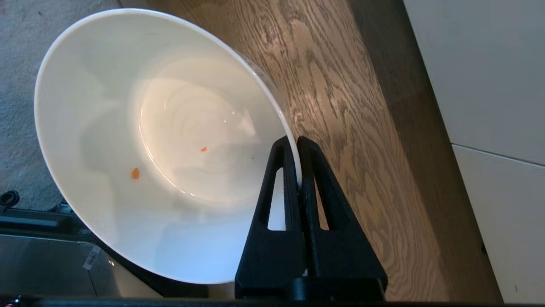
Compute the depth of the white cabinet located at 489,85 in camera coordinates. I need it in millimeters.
about 378 millimeters

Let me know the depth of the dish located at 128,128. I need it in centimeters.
about 15.6 centimeters

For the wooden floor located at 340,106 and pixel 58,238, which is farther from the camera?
the wooden floor located at 340,106

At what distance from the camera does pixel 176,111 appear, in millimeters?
about 158 millimeters

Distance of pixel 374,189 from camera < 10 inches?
no

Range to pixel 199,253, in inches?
about 6.2 inches

